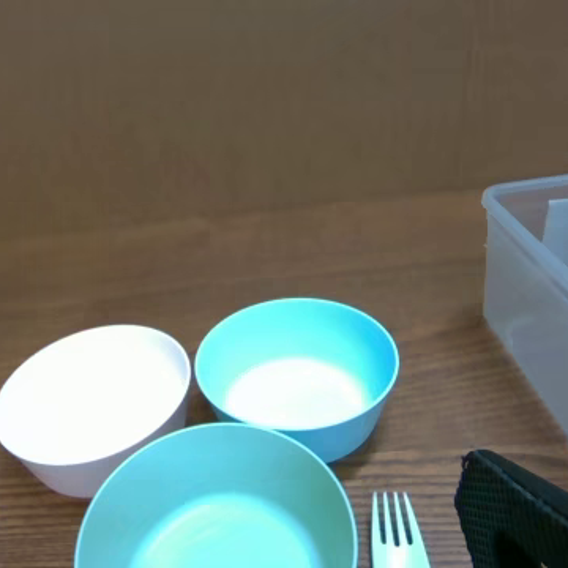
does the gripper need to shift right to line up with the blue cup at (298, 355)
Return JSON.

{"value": true}

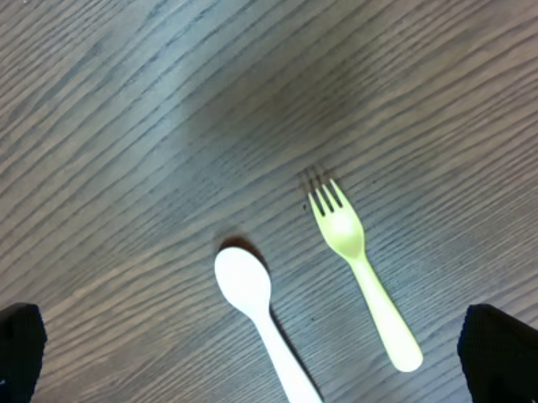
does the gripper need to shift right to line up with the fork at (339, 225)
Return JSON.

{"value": true}

